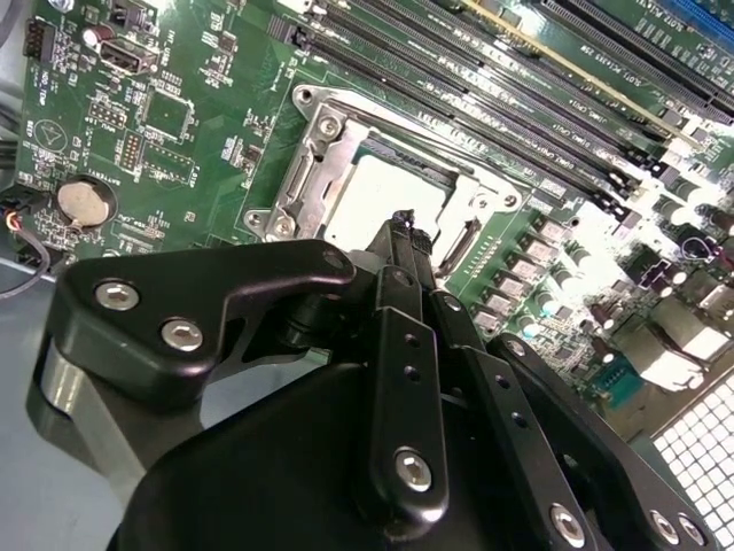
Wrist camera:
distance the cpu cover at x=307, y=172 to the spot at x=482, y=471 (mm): 132
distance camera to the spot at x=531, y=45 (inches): 6
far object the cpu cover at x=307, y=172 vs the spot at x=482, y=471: cpu cover at x=307, y=172
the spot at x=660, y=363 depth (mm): 201
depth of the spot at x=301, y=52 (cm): 16
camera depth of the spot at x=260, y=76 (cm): 17
